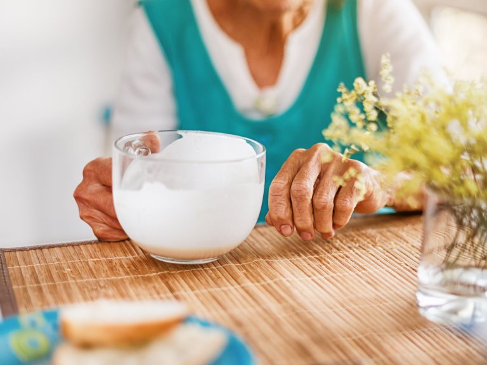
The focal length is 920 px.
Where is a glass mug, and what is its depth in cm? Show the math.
Location: (187, 192)
Opposite edges: (113, 190), (262, 194)
Apparent size = sqrt((262 - 113)^2 + (194 - 190)^2) = 149 px
Physical size: about 11.3 cm
Depth = focal length * physical size / apparent size = 920 * 11.3 / 149 = 69.8 cm
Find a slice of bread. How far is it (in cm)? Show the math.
Location: (152, 351)
Opposite edges: (52, 361), (226, 342)
Apparent size = sqrt((226 - 52)^2 + (361 - 342)^2) = 175 px
Physical size: about 10.4 cm
Depth = focal length * physical size / apparent size = 920 * 10.4 / 175 = 54.7 cm
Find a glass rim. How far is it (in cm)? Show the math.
Location: (189, 132)
Opposite edges: (113, 142), (266, 149)
Apparent size = sqrt((266 - 113)^2 + (149 - 142)^2) = 153 px
Physical size: about 12.1 cm
Depth = focal length * physical size / apparent size = 920 * 12.1 / 153 = 72.8 cm
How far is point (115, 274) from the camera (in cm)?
71.0
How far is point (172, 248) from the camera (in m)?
0.71
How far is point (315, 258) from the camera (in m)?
0.76
